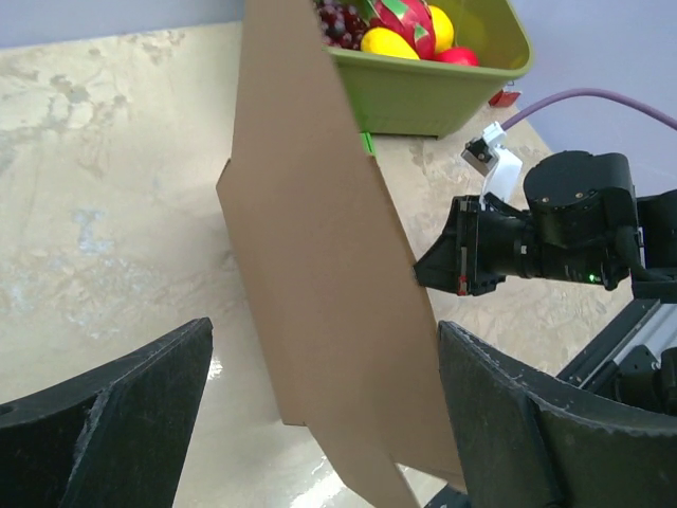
Distance from point column 559, row 326 to point column 164, row 195 in centimeters? Return JSON.

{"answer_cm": 57.4}

i need the depth for point column 593, row 374
Use centimeters. Return JSON.

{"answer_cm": 58.9}

Estimate the camera's range to point column 510, row 230. Use centimeters. Return JSON.

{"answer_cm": 38.3}

depth of point column 620, row 125
Use centimeters. Return JSON.

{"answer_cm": 71.4}

In terms of distance from the camera, by what margin does point column 164, row 195 exceed point column 51, row 252 in centimeters? Return JSON.

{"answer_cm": 6.6}

Give the 3D distance separating point column 510, row 230 and point column 51, row 252. Use centimeters. Return JSON.

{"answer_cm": 45.6}

